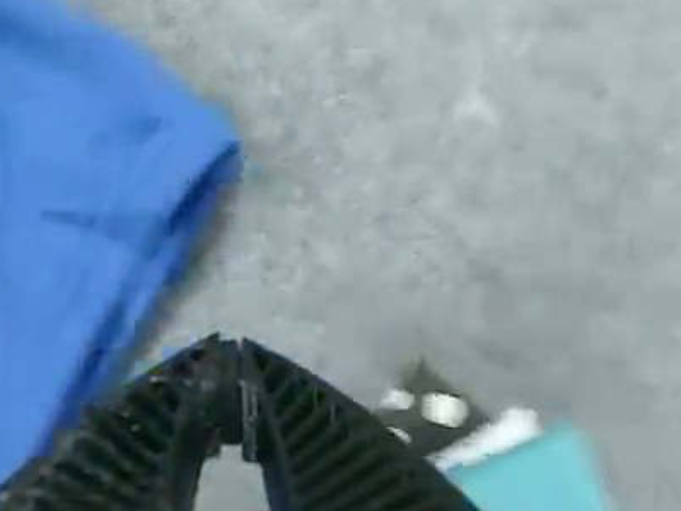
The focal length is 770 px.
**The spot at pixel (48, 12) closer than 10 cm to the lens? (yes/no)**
no

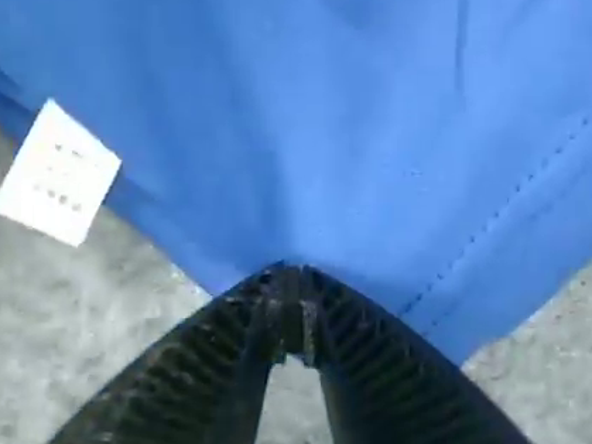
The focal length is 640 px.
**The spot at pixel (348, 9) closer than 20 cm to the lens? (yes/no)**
yes

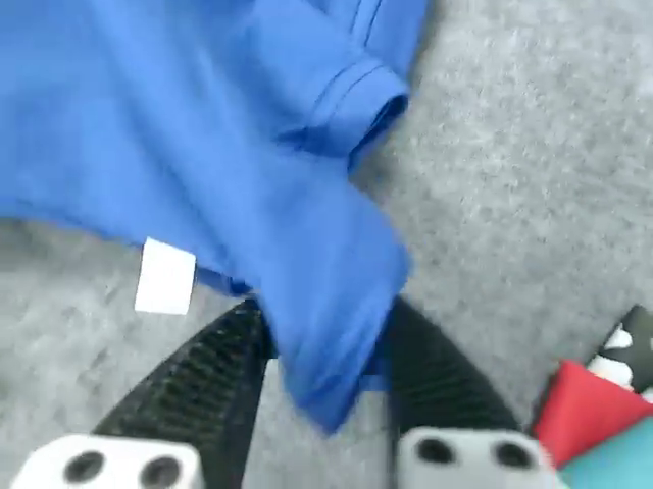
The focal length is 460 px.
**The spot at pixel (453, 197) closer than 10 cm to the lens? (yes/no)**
no

